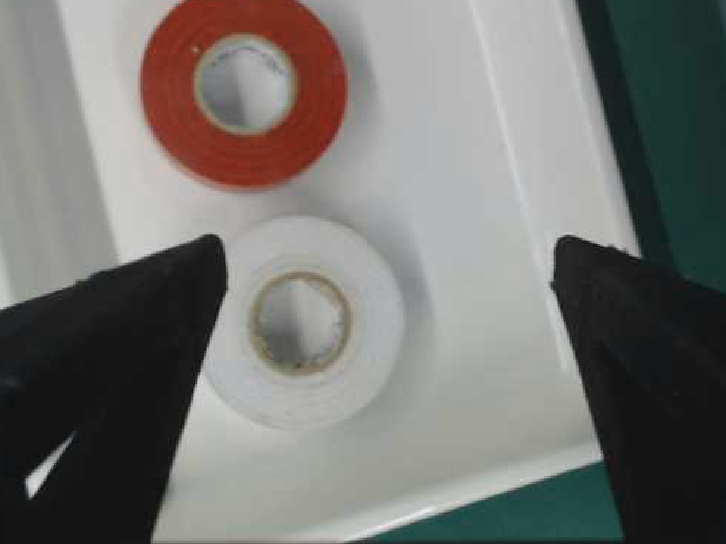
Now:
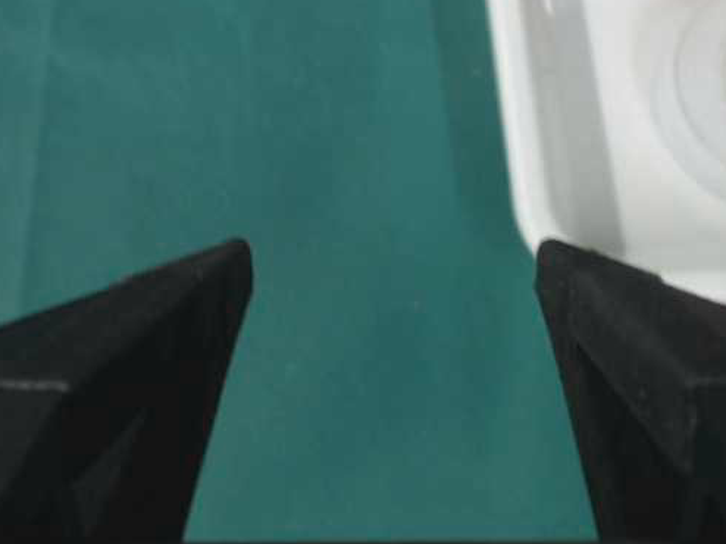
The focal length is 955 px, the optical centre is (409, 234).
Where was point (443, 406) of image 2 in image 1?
out of view
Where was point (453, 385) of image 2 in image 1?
out of view
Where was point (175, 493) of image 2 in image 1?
on the gripper
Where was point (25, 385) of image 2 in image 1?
on the gripper
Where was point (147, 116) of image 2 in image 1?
out of view
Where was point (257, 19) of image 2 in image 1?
out of view
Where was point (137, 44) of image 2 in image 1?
out of view
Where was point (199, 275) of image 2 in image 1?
on the gripper
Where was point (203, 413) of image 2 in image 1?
on the gripper
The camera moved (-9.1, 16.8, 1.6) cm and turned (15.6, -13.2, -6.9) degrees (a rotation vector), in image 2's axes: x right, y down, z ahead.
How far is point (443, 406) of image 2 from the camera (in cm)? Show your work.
Match in image 1: out of view, so can't triangulate
Depth by eye ≈ 28.1 cm
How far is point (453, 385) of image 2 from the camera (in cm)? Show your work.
Match in image 1: out of view, so can't triangulate
Depth by eye ≈ 28.3 cm
